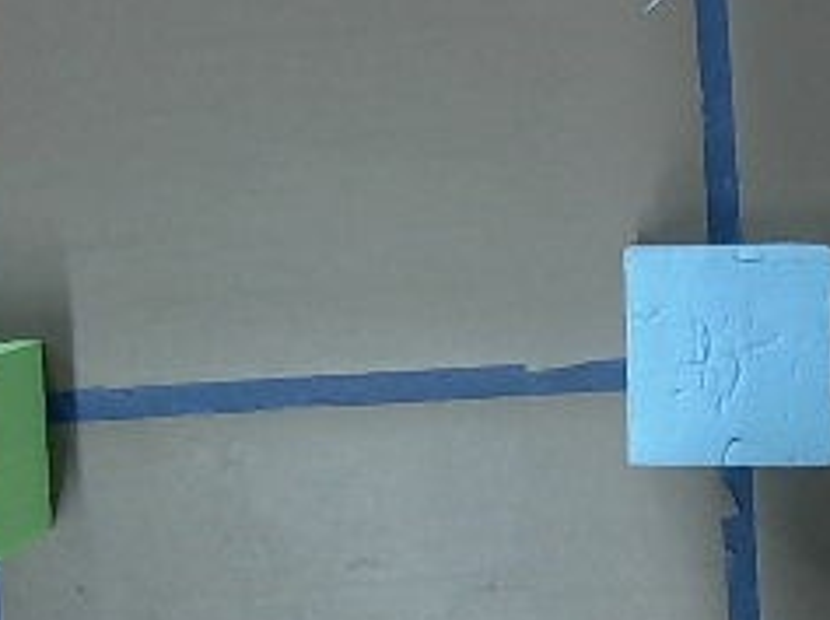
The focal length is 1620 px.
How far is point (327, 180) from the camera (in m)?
0.508
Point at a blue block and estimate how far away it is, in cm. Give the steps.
Location: (733, 324)
Endpoints: (731, 246), (731, 464)
Apparent size = 464 - 246 = 218 px
Physical size ≈ 6.0 cm
Distance from the camera = focal length × physical size / apparent size = 1620 × 6.0 / 218 = 44.6 cm
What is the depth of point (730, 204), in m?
0.505
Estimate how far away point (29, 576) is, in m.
0.516
